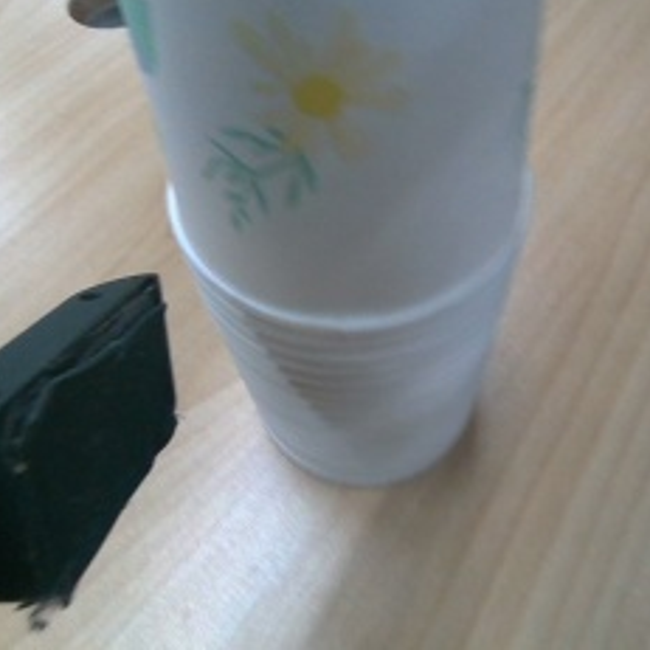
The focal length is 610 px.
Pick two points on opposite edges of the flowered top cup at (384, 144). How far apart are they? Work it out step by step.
Actual span ~ 5.6 cm
Edges: (164, 144), (524, 144)
Span in the image = 524 - 164 = 360 px
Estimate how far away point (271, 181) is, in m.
0.084
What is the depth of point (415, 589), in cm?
17.3
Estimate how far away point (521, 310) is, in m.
0.220
